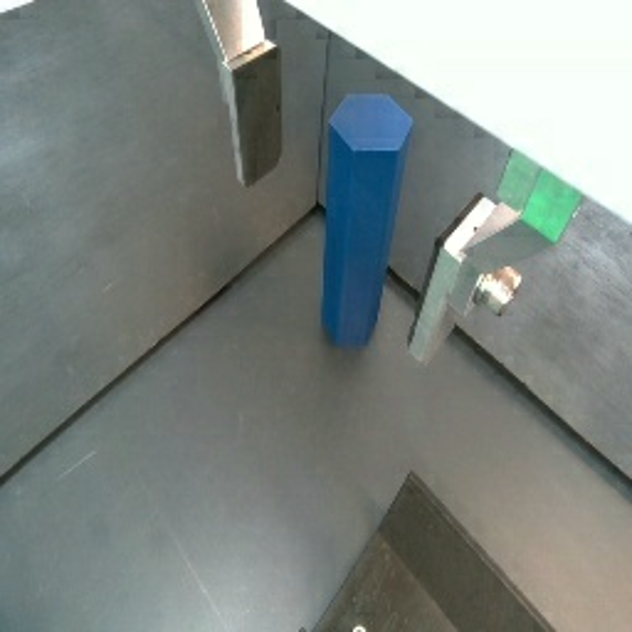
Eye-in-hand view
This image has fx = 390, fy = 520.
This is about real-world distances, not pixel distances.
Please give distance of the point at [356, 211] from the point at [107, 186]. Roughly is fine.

20 centimetres

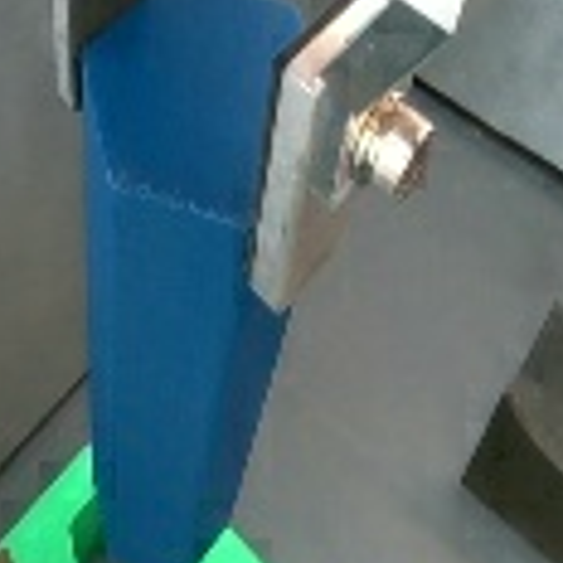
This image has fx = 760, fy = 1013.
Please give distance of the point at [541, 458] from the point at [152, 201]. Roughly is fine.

35 centimetres

